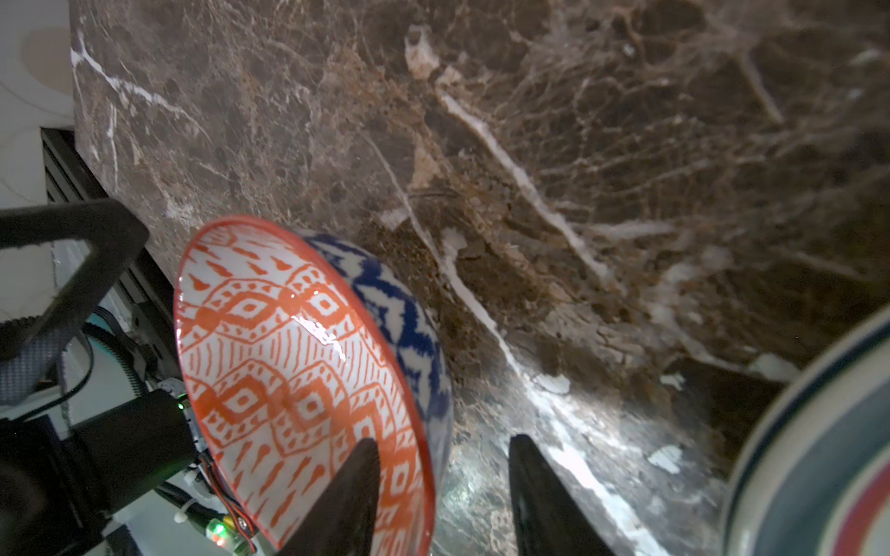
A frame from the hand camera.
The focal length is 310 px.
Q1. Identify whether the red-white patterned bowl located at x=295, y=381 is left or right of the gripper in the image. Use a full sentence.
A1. Compared with the jaws, the red-white patterned bowl located at x=295, y=381 is off to the left.

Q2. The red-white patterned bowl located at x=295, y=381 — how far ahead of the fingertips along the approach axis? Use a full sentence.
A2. Counting only the direction the gripper points, the red-white patterned bowl located at x=295, y=381 is ahead of the jaw tips by 47 mm.

